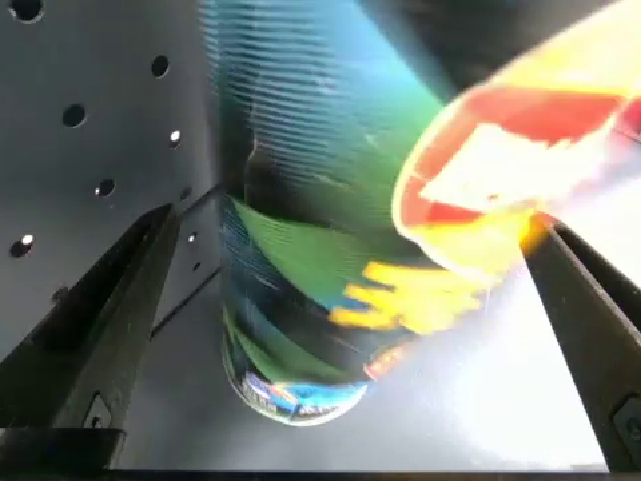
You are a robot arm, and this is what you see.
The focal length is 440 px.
How far from the surface at (26, 255) is the surface at (466, 452)? Give it in mm. Reply in plain English.
Answer: ~159 millimeters
Quick one: depth of the surface at (385, 445)? Give it in mm. Reply in plain English.
Answer: 161 millimeters from the camera.
Which one is more distant from the lens: the surface at (26, 255) or the surface at (466, 452)? Reply in plain English.
Answer: The surface at (466, 452), it's more distant.
The surface at (233, 434) — depth? Give it in mm. Reply in plain English.
Answer: Roughly 155 millimeters from the viewpoint.
what depth is the surface at (622, 291) at
Give it in mm. Reply in plain English.
Answer: Looks like 92 millimeters.
